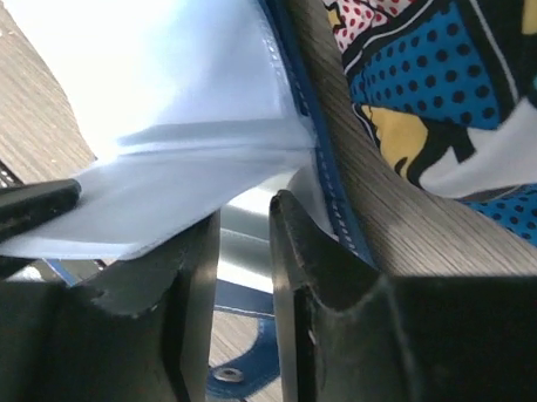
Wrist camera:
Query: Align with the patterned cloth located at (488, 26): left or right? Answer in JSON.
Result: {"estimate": "right"}
